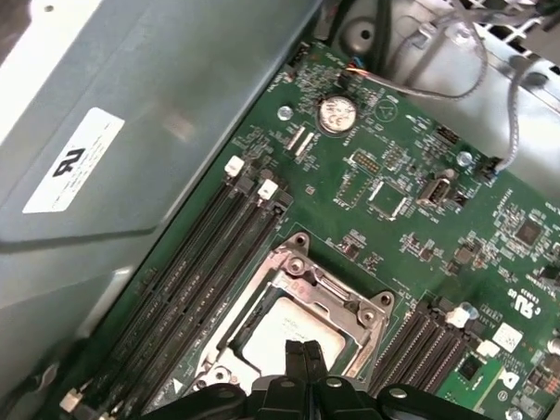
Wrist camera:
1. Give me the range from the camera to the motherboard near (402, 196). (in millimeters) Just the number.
199
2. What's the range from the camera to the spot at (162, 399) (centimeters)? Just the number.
19.4
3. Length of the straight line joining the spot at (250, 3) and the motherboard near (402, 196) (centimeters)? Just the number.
12.4
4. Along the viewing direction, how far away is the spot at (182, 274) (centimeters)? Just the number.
19.6
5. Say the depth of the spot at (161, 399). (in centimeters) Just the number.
19.4
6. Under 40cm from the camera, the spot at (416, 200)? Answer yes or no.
Yes
